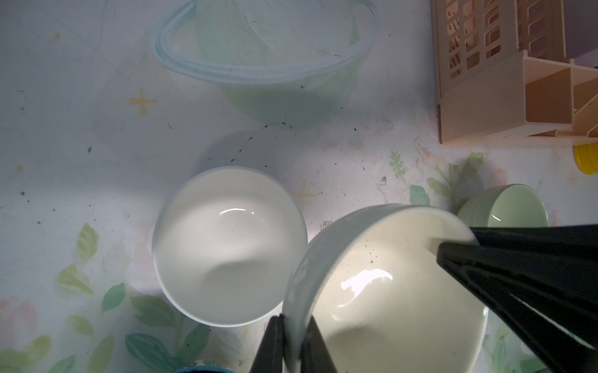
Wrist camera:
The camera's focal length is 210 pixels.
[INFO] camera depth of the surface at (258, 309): 18 cm
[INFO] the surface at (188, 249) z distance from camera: 19 cm
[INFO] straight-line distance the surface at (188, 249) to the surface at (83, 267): 10 cm
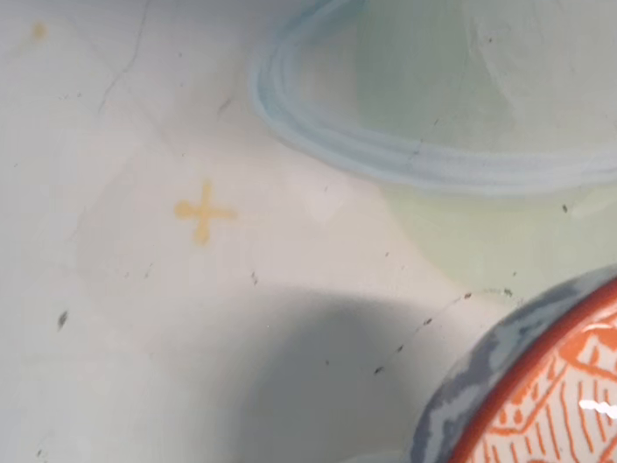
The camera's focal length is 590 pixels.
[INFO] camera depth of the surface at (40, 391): 24 cm
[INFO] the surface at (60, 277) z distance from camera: 24 cm
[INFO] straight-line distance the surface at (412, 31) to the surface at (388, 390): 15 cm
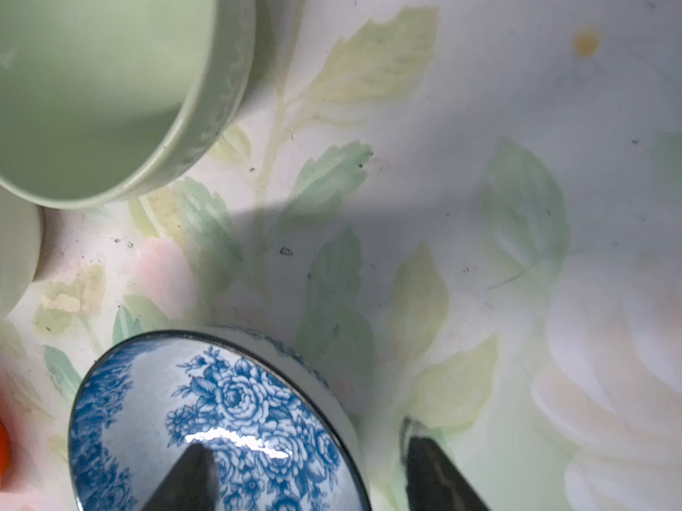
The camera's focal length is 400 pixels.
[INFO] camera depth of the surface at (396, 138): 15 cm
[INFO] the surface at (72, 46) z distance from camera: 15 cm
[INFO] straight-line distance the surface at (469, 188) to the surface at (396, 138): 3 cm
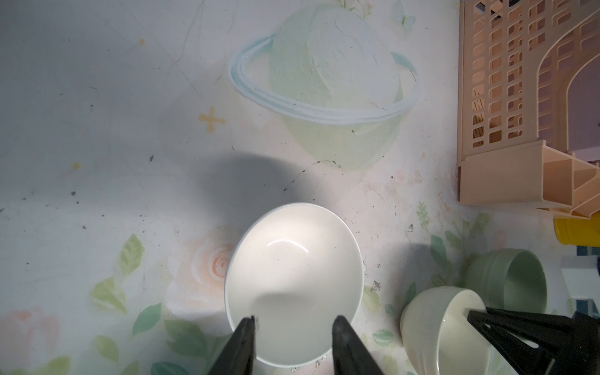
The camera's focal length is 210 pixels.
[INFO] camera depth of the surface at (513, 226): 39 cm
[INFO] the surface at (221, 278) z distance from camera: 20 cm
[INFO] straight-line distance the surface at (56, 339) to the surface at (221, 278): 12 cm
